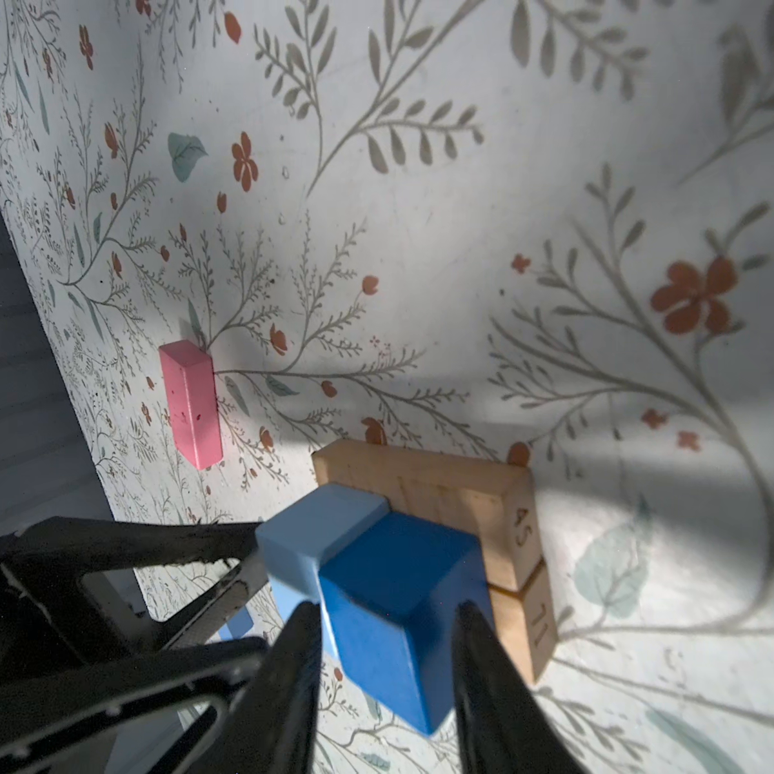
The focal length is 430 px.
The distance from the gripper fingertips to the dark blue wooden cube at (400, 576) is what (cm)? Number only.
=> 1.0
